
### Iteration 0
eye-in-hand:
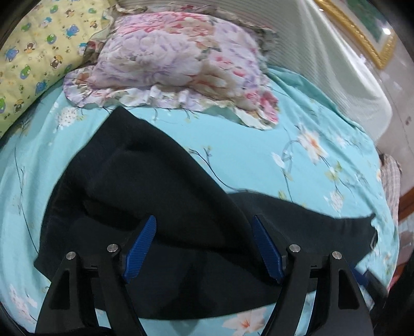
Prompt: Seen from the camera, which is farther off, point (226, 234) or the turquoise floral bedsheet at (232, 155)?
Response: the turquoise floral bedsheet at (232, 155)

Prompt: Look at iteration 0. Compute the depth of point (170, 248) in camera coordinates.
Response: 157 mm

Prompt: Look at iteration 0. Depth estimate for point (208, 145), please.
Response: 252 mm


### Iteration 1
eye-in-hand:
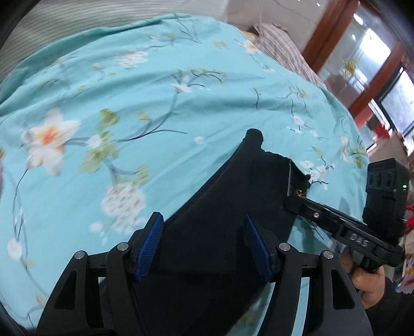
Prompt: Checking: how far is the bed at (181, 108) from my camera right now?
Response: 191 mm

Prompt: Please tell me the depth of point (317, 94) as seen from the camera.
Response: 350 mm

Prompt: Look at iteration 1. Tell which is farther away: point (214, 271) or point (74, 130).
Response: point (74, 130)


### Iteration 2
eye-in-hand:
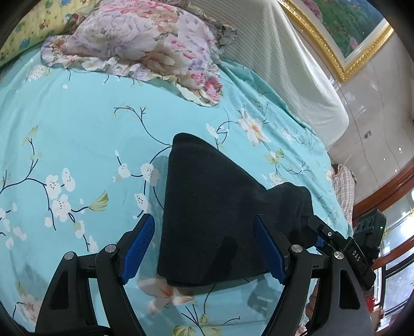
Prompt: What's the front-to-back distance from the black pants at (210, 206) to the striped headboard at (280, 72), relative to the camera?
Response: 301 mm

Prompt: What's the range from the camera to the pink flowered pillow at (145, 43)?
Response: 234 mm

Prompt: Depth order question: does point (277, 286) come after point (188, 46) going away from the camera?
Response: no

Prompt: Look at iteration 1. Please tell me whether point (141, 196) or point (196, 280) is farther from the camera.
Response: point (141, 196)

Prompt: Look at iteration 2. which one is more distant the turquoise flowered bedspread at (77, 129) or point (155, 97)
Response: point (155, 97)

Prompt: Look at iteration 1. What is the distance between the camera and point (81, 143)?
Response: 152 mm

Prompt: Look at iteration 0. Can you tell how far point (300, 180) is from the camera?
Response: 275 mm

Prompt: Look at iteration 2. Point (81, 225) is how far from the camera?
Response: 122 mm

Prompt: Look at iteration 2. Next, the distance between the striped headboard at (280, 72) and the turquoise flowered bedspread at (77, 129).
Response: 617 mm

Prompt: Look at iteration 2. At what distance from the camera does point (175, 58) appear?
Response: 280 mm

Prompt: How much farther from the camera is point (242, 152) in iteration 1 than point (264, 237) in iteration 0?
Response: 77 mm

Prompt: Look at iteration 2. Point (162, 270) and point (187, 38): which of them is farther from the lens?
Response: point (187, 38)

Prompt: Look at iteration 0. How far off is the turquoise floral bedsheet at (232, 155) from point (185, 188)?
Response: 133 mm

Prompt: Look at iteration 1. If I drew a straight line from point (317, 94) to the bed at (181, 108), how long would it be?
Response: 438 mm

